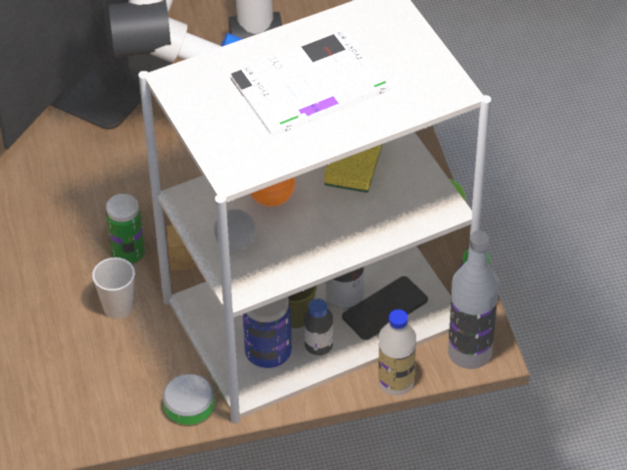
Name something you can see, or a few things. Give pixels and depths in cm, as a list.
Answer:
- jar [268,334]: 330.5 cm
- bottle [318,328]: 334.3 cm

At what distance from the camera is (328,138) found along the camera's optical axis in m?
2.976

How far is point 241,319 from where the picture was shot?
11.322ft

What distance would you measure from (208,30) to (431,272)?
2.449 ft

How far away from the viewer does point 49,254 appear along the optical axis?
3.566 meters

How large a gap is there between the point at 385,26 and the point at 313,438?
129.3 centimetres

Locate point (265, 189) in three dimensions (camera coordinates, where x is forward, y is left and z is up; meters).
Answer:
(3.203, 0.077, 0.073)

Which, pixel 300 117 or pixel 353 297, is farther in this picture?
pixel 353 297

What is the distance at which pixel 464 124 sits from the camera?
4.745m

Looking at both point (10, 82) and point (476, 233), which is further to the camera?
point (10, 82)

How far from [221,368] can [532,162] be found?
4.912 feet

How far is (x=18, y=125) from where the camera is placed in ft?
11.780

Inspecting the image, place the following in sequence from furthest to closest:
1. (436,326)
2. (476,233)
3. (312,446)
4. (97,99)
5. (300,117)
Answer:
(312,446) > (97,99) > (436,326) > (476,233) > (300,117)

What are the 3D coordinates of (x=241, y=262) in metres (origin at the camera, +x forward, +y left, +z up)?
(3.178, 0.114, -0.044)

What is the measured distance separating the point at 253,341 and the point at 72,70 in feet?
2.261

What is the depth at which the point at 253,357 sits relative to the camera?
11.049 ft

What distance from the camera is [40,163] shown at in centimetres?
370.6

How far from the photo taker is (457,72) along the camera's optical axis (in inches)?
120.53
